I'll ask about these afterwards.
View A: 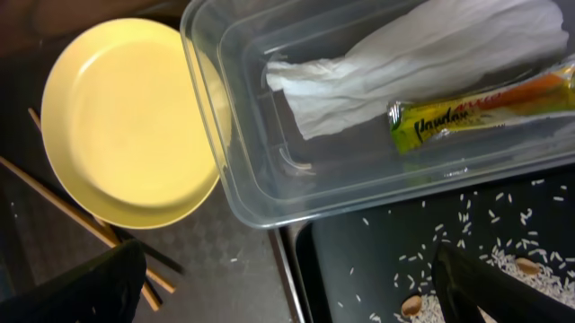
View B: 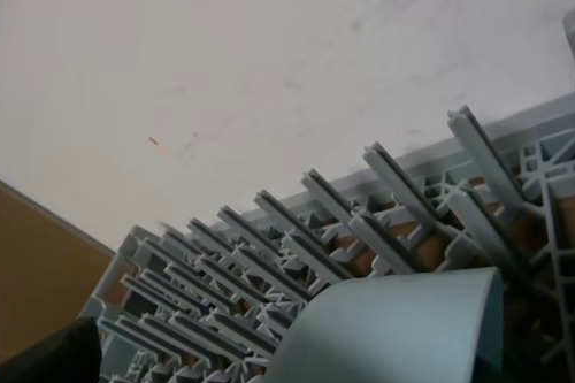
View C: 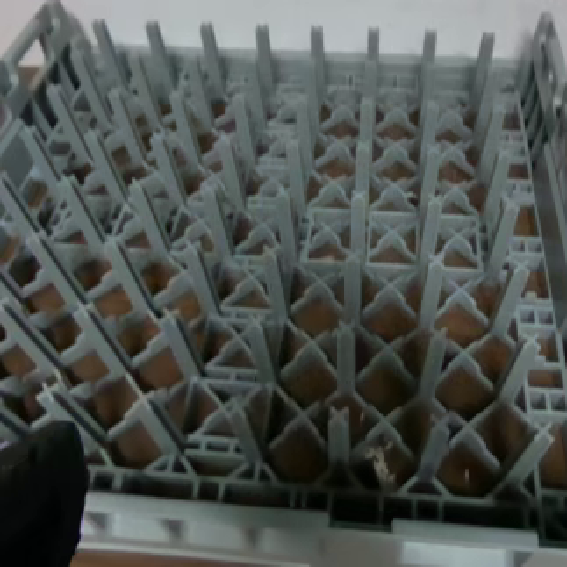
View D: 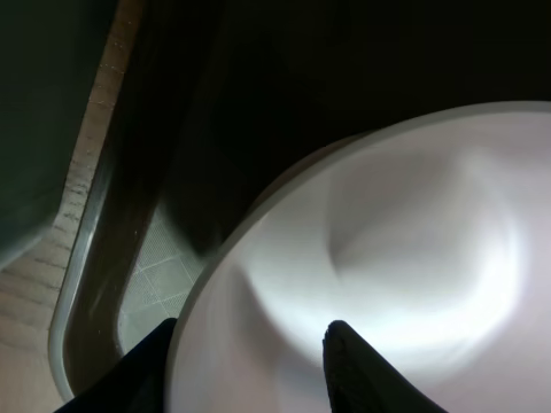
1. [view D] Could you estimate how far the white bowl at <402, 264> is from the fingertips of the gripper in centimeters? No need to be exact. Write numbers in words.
five centimetres
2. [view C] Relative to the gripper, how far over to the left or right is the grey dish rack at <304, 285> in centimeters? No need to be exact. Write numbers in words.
three centimetres left
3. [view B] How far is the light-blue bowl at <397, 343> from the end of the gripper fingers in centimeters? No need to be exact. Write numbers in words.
four centimetres
